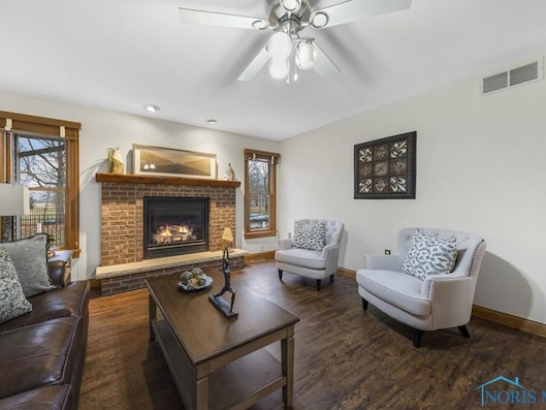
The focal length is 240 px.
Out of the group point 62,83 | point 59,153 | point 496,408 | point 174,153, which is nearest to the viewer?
point 496,408

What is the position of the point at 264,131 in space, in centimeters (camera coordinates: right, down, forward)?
(-17, -134, 431)

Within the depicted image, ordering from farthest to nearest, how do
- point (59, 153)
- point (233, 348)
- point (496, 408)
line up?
point (59, 153) → point (496, 408) → point (233, 348)

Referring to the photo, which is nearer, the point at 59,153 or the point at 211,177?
the point at 59,153

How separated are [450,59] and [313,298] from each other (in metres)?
2.72

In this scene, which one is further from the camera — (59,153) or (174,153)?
(174,153)

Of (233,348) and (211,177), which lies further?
(211,177)

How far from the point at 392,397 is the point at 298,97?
9.55 feet

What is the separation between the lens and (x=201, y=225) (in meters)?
3.94

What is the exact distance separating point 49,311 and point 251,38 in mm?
2331

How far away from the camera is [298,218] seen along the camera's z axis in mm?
4539

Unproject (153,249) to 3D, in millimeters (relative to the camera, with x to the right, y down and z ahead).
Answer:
(-1803, 663, 3419)

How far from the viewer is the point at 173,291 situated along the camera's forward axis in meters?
1.71

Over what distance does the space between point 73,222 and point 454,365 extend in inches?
162

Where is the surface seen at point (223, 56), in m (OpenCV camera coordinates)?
(-0.44, -1.30, 2.03)

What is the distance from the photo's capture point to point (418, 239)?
243 centimetres

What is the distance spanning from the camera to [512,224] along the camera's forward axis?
2318mm

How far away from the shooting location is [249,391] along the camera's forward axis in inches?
48.6

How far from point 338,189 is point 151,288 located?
2.99 meters

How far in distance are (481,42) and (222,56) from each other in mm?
2126

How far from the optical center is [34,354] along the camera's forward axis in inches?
38.9

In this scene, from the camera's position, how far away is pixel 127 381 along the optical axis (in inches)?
57.1

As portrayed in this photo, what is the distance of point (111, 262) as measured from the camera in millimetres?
3080
